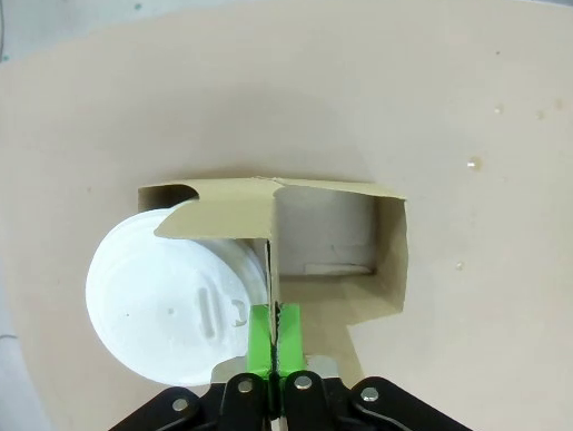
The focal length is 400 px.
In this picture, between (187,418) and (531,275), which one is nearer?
(187,418)

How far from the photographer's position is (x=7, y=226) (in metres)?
0.34

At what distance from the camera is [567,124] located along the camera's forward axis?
0.34 m

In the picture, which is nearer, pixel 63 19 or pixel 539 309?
pixel 539 309

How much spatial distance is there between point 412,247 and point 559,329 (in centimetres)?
21.8

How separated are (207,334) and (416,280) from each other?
0.23 metres

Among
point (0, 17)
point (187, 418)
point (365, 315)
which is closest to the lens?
point (187, 418)

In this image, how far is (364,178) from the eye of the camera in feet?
1.13

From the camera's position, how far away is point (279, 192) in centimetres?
34.3

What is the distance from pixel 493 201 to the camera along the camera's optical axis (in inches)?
13.76

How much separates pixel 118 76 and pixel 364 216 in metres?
0.25

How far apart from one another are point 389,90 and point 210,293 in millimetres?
244

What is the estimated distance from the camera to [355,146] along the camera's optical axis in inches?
13.40

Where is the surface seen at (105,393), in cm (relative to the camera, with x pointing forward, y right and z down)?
(36.7, -19.1, 18.8)

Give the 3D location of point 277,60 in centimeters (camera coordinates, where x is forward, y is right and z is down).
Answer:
(32.9, -0.7, -13.2)

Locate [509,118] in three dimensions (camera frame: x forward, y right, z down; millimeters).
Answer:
(339, 213, -93)

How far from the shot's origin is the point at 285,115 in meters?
0.34

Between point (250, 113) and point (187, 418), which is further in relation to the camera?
point (250, 113)

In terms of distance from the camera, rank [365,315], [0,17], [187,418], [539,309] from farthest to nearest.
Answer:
[0,17]
[539,309]
[365,315]
[187,418]

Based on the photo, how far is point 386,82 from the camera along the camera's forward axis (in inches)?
13.13

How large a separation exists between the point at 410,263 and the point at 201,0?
1100 millimetres

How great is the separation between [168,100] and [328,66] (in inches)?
5.57

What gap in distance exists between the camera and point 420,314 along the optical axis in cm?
36.3
